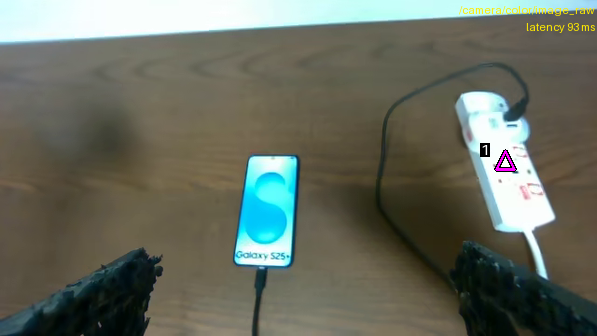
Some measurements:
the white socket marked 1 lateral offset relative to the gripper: right: 27.2 cm
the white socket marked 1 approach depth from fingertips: 29.1 cm
